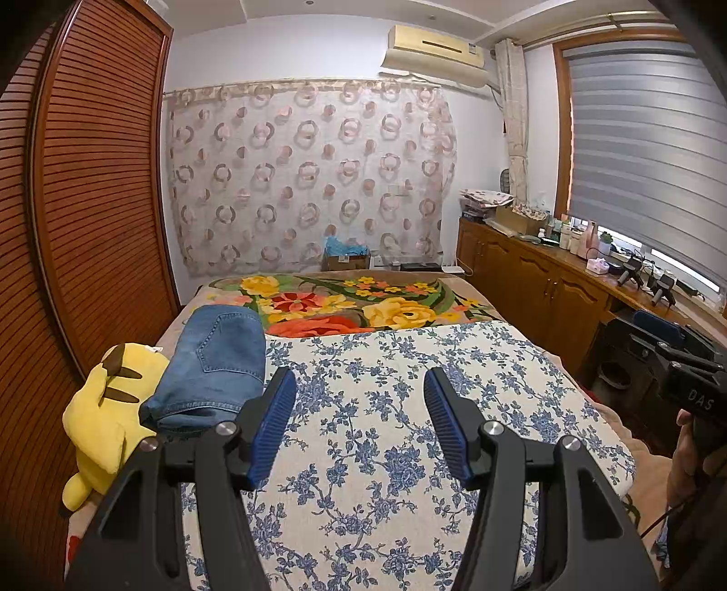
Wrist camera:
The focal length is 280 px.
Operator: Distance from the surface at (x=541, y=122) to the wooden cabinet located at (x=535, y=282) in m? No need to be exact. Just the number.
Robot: 1.3
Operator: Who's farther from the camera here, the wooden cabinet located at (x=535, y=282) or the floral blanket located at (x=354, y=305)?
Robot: wooden cabinet
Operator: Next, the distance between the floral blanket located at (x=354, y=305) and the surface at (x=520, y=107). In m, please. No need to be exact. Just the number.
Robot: 2.0
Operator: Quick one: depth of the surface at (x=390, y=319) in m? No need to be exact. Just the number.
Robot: 1.1
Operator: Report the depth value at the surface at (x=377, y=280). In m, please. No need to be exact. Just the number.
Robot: 1.5
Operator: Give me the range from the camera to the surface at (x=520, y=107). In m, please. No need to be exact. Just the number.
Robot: 1.5
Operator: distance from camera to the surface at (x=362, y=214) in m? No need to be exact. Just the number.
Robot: 2.1
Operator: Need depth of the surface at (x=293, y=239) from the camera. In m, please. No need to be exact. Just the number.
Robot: 2.1
